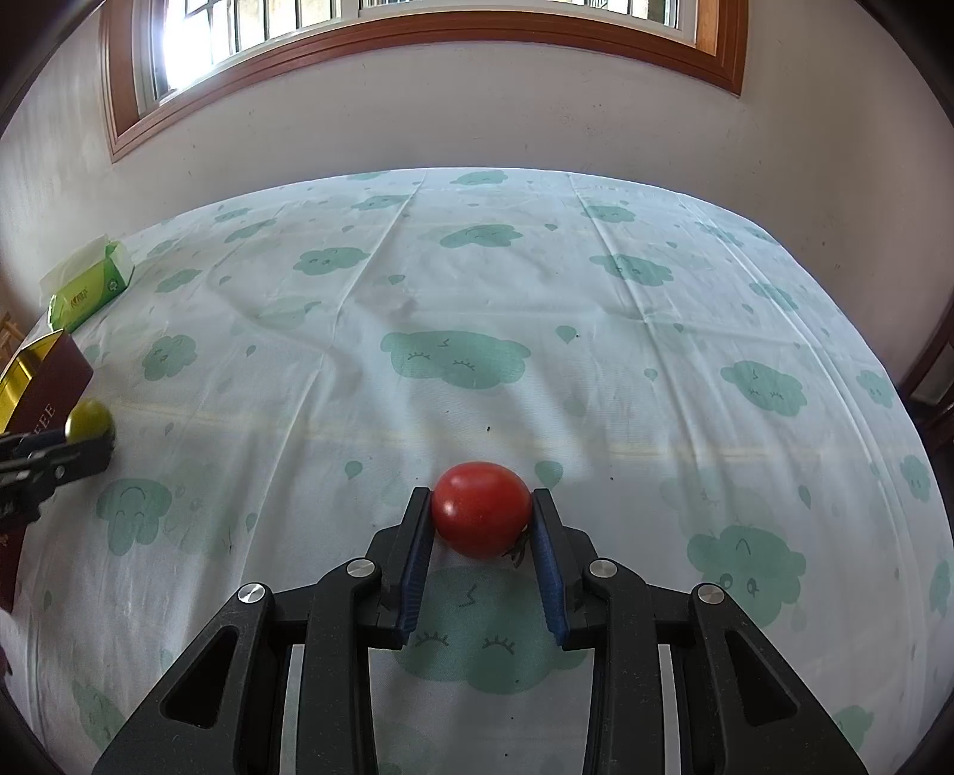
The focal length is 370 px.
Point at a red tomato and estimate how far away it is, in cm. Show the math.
Pixel: (478, 501)
Endpoints: (439, 480), (519, 535)
Size in pixels = sqrt((519 - 439)**2 + (535 - 480)**2) = 97 px
Real size ~ 2.9 cm
Distance from the camera = focal length * real size / size in pixels = 370 * 2.9 / 97 = 11.1 cm
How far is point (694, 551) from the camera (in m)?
0.114
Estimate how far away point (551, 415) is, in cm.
15.6
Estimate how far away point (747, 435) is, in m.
0.148
